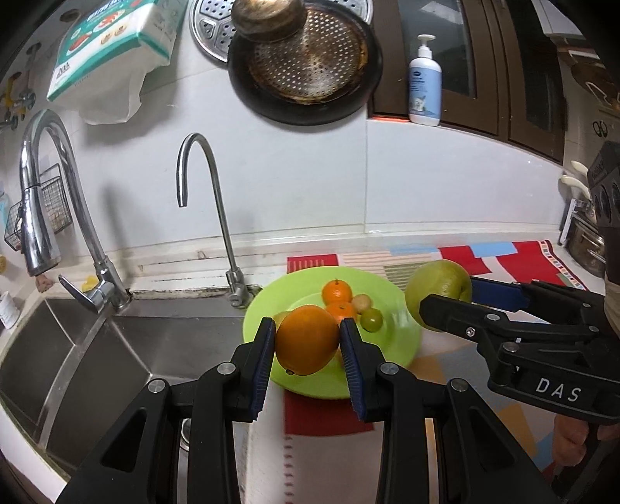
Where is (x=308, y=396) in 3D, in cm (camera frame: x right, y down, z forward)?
(0.1, 13.0, 20.8)

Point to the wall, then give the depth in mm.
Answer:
(297, 161), 352 mm

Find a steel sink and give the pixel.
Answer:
[70, 345]

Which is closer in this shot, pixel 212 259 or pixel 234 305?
pixel 234 305

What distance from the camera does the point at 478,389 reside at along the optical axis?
0.186 meters

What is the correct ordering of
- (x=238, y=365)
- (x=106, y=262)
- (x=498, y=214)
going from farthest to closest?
(x=498, y=214), (x=106, y=262), (x=238, y=365)

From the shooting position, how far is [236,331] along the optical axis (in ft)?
1.056

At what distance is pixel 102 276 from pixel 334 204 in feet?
1.468

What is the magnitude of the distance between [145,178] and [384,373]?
45.7cm

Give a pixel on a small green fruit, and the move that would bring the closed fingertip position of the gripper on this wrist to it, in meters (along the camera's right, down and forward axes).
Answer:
(371, 320), offset (0.076, 0.033, 0.139)

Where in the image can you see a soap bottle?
(424,89)

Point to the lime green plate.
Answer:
(403, 337)

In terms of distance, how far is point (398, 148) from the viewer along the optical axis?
34.2cm

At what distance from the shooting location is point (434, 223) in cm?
41.9

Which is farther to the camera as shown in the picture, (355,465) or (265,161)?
(265,161)

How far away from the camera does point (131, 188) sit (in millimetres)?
344

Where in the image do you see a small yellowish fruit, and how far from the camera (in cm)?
[362, 301], 29.5 cm

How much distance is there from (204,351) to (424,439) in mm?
313

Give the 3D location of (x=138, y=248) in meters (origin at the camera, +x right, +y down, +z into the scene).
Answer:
(-0.355, -0.032, 0.410)

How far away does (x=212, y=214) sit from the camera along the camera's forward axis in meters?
0.389

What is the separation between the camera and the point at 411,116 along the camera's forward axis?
34.0 centimetres

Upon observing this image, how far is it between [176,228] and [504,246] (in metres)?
0.706

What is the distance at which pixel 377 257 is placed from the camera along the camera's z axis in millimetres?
409
